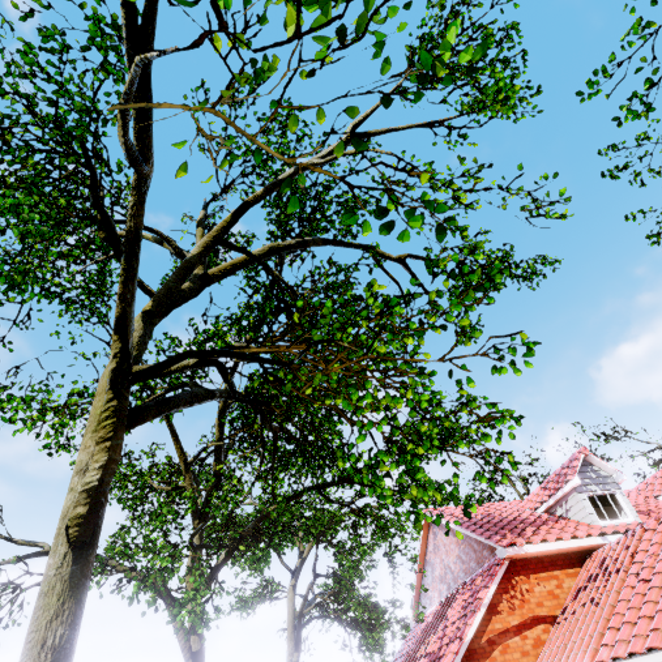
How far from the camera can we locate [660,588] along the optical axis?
875 centimetres

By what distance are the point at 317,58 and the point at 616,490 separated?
18262 millimetres

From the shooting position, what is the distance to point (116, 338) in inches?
213

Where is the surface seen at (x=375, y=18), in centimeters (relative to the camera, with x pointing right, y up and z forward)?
(39, 270, 354)

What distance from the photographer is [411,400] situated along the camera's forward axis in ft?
18.6

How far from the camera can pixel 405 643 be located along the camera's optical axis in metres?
19.2

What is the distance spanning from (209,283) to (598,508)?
17.1m

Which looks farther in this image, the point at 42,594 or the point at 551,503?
the point at 551,503

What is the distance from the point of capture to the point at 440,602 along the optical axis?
1746 cm

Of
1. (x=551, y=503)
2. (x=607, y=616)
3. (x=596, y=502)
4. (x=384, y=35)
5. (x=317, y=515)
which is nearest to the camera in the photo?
(x=384, y=35)

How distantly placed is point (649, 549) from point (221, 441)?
42.2 ft

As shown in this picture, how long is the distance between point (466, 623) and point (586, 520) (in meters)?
6.17

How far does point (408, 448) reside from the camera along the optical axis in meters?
6.56

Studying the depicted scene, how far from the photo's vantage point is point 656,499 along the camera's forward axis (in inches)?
709

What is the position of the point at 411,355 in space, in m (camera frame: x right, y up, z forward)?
(1.21, -0.36, 6.18)

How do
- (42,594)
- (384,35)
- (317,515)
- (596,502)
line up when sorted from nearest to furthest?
(384,35) → (42,594) → (596,502) → (317,515)

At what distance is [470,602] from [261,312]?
10825 mm

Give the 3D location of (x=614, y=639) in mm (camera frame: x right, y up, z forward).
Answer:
(6123, -6635, 8967)

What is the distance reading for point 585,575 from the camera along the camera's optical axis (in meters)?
12.5

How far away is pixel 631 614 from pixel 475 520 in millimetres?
7158

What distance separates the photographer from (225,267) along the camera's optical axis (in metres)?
9.23

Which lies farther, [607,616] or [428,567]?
[428,567]

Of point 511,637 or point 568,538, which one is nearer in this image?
point 511,637
